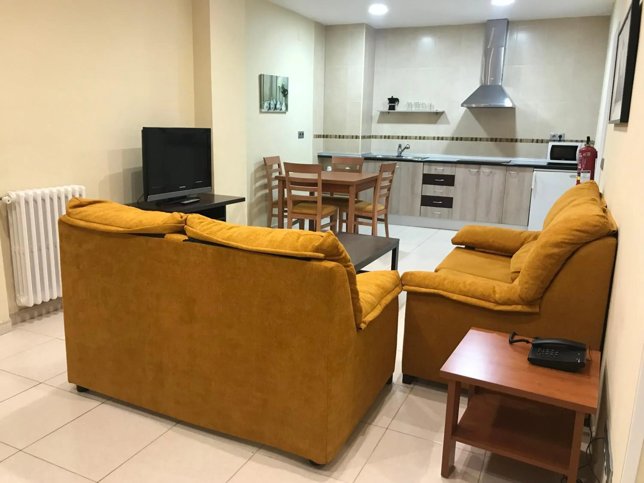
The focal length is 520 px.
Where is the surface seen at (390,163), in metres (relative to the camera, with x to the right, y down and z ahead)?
(0.73, -0.83, 5.48)

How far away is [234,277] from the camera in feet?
6.29

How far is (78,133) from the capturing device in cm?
362

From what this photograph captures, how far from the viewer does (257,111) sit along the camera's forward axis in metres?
5.69

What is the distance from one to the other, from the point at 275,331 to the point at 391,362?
832 mm

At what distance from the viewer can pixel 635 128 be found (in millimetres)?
2055

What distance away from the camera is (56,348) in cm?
299

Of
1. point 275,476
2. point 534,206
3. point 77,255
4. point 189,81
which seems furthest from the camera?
point 534,206

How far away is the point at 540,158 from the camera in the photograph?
252 inches

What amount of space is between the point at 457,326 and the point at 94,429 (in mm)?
1667

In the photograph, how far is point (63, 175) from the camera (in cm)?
356

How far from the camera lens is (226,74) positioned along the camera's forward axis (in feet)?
15.6

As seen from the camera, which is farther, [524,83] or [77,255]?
[524,83]

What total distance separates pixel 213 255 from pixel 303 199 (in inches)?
130

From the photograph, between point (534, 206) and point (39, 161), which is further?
point (534, 206)

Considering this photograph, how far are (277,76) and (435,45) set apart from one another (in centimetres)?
223

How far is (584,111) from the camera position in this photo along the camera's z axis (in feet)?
20.1

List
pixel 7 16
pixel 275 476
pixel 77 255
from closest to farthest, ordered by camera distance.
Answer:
pixel 275 476, pixel 77 255, pixel 7 16

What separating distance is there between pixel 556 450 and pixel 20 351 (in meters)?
2.79

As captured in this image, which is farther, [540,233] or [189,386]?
[540,233]

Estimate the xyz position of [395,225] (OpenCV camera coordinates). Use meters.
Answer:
(0.97, -0.21, 6.75)

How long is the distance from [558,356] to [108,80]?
352 centimetres

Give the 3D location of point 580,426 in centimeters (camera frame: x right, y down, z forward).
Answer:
(83, 60, 167)
